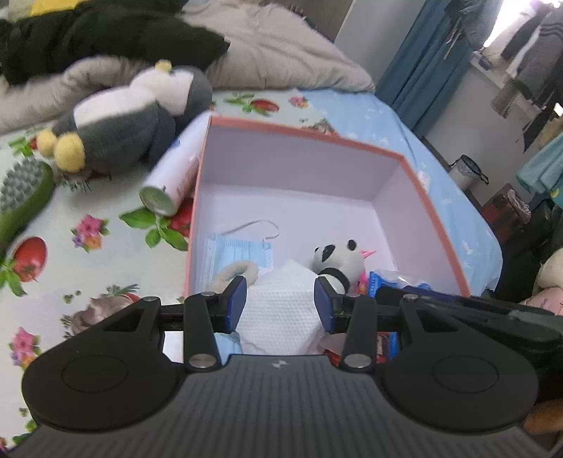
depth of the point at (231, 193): 38.5 cm.
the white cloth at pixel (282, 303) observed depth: 25.2 cm.
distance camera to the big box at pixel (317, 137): 34.6 cm.
